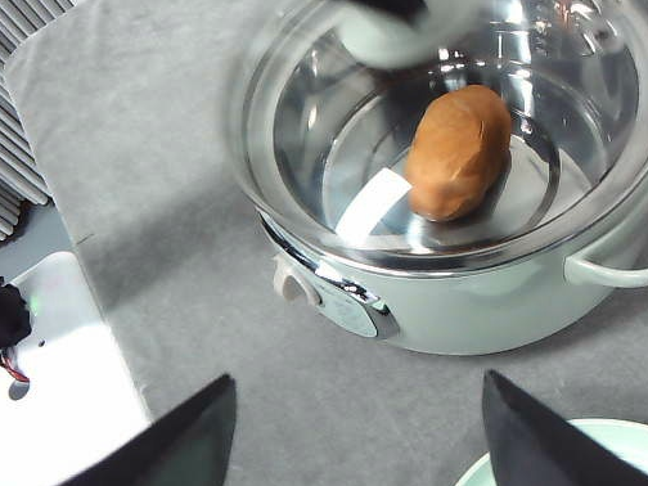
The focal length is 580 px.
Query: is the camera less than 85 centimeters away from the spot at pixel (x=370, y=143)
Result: yes
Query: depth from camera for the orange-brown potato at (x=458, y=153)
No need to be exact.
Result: 34 centimeters
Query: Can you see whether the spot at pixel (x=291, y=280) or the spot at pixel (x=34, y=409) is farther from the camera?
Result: the spot at pixel (x=34, y=409)
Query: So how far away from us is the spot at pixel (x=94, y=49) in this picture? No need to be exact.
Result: 67 centimeters
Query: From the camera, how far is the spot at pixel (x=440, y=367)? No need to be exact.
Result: 38 centimeters
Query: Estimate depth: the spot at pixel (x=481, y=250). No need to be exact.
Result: 27 centimeters
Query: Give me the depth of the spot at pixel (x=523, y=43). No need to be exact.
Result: 38 centimeters
